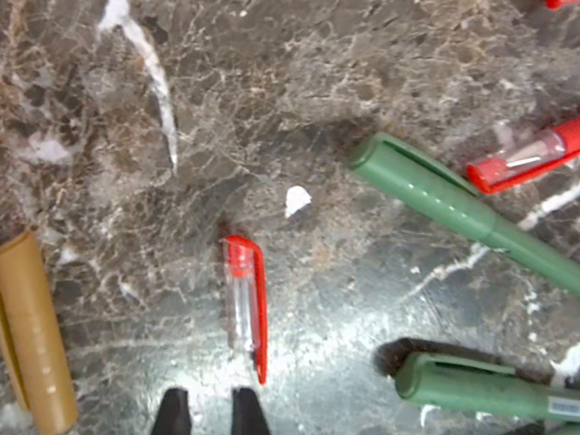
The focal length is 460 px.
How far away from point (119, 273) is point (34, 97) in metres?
0.06

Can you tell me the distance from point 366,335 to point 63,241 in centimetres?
11.5

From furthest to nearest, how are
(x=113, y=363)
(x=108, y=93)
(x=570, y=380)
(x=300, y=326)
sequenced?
1. (x=570, y=380)
2. (x=300, y=326)
3. (x=113, y=363)
4. (x=108, y=93)

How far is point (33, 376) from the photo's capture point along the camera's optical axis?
5.14 inches

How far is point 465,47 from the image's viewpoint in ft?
0.56

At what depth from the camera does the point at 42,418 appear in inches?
5.31

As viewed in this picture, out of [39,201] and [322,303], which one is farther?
[322,303]

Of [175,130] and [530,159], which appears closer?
[175,130]

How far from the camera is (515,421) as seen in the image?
22.7 cm

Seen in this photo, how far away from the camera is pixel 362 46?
0.511 ft

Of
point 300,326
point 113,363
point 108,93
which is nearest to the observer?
point 108,93

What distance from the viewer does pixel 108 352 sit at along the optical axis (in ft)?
0.49

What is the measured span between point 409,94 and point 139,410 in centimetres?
13.8

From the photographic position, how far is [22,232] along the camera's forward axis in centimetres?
12.1

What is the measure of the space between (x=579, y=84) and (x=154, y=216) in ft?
0.55

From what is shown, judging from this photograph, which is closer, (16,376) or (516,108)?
(16,376)

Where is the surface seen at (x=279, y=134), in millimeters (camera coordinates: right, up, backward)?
(-5, 26, -153)

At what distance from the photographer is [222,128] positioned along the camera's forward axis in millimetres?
144

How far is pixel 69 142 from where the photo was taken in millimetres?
127

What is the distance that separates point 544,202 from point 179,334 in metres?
0.15

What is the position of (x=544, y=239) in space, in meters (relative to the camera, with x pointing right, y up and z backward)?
(0.098, -0.006, -0.207)

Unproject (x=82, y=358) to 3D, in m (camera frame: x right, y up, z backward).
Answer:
(-0.069, -0.043, -0.146)

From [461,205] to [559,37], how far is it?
0.241 ft
